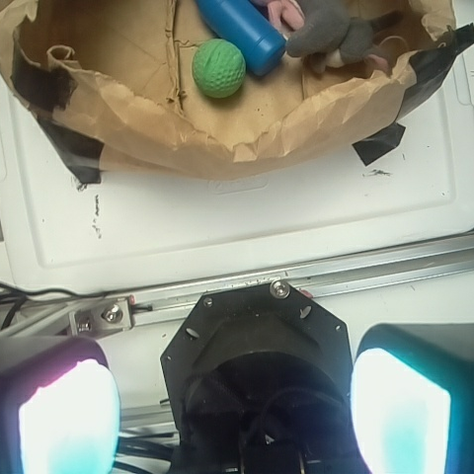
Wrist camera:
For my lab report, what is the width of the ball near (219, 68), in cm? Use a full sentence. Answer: The ball near (219, 68) has a width of 3.8cm.
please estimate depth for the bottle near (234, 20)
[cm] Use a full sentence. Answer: The bottle near (234, 20) sits 23.4cm from the camera.
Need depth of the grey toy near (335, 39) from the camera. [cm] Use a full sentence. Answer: In this image, the depth of the grey toy near (335, 39) is roughly 22.3cm.
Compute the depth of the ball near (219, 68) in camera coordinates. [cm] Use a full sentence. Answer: Measured from the camera, the ball near (219, 68) is 22.8cm away.
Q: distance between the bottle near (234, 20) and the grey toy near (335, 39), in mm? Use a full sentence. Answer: The straight-line distance between the bottle near (234, 20) and the grey toy near (335, 39) is 75mm.
